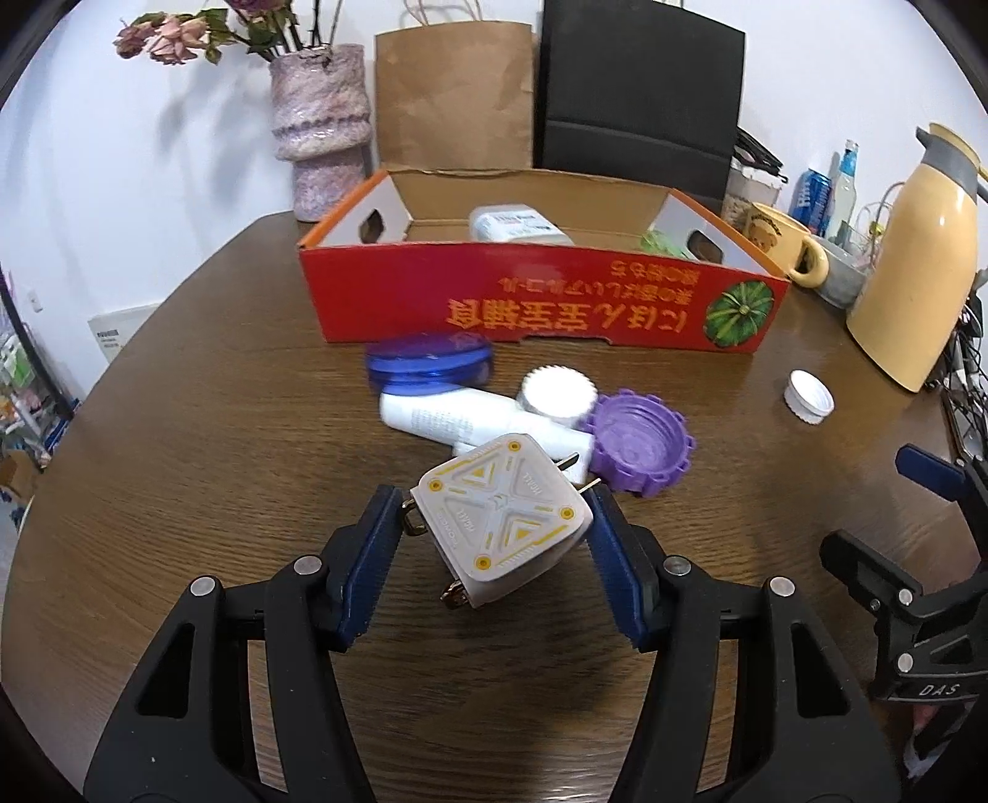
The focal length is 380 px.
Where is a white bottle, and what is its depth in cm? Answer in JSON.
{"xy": [457, 420], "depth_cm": 15.9}
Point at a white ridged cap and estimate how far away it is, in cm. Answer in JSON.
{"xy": [556, 393], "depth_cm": 18.6}
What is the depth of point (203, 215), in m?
0.482
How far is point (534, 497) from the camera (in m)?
0.104
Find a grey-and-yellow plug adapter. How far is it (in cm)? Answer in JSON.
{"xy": [501, 525], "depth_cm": 9.8}
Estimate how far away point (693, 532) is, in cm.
14.6
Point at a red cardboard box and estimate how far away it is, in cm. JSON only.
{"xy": [544, 297], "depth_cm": 21.2}
